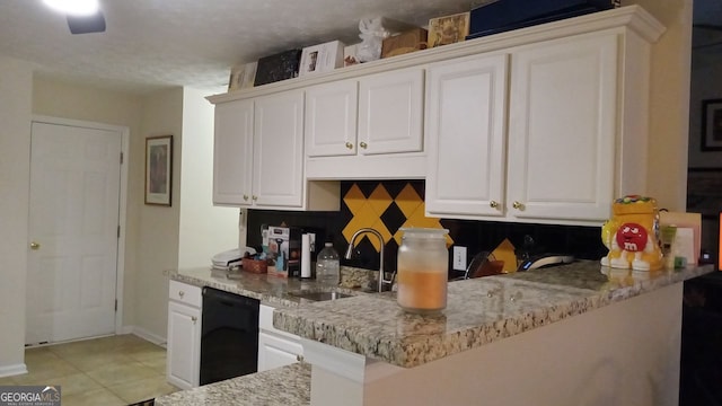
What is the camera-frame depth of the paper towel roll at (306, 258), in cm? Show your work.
Opposite edges: (307, 233), (305, 278)
Real span parallel to the image plane ≈ 30.5 cm
Span in pixels = √((307 − 305)² + (278 − 233)²) = 45 px
Focal length ≈ 500 px
Distance from the camera = focal length × real span / span in pixels = 500 × 30.5 / 45 = 338.9 cm
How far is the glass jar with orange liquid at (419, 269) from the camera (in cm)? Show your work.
Opposite edges: (423, 228), (421, 311)
Real span parallel to the image plane ≈ 14.4 cm
Span in pixels = √((423 − 421)² + (311 − 228)²) = 83 px
Distance from the camera = focal length × real span / span in pixels = 500 × 14.4 / 83 = 86.7 cm
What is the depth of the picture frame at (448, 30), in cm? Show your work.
Opposite edges: (427, 33), (469, 24)
Real span parallel to the image plane ≈ 21.1 cm
Span in pixels = √((469 − 427)² + (33 − 24)²) = 43 px
Distance from the camera = focal length × real span / span in pixels = 500 × 21.1 / 43 = 245.3 cm
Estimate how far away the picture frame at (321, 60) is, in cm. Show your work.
Opposite edges: (299, 64), (343, 53)
Real span parallel to the image plane ≈ 27.2 cm
Span in pixels = √((343 − 299)² + (64 − 53)²) = 45 px
Distance from the camera = focal length × real span / span in pixels = 500 × 27.2 / 45 = 302.2 cm
